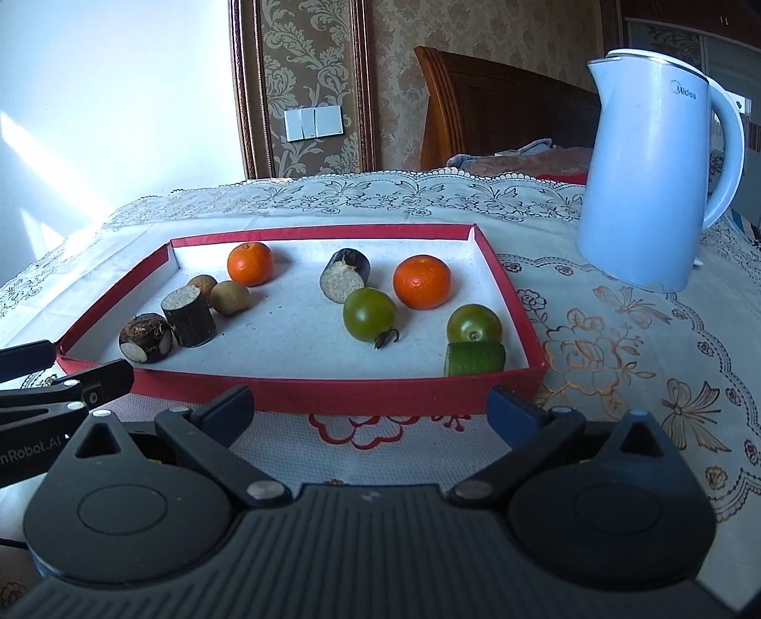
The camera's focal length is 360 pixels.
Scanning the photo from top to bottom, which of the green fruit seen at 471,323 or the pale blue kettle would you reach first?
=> The pale blue kettle
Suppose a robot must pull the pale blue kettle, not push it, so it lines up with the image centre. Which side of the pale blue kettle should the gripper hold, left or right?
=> Left
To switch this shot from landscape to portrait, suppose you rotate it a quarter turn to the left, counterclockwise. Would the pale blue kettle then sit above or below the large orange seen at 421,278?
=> Above
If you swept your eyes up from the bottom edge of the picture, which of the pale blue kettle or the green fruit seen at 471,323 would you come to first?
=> The green fruit
